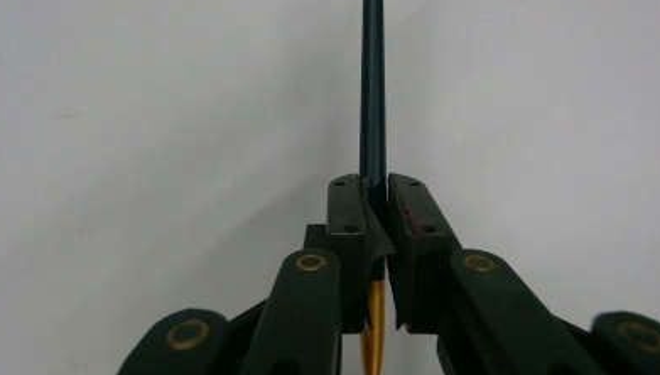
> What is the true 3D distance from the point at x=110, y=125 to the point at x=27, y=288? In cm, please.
About 6.6 cm
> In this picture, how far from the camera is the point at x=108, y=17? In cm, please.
About 15.0 cm
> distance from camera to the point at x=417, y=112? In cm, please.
About 13.9 cm
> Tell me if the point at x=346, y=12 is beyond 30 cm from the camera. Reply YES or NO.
NO
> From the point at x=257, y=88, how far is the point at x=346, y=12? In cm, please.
About 4.7 cm
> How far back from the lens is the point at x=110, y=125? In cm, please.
About 14.3 cm
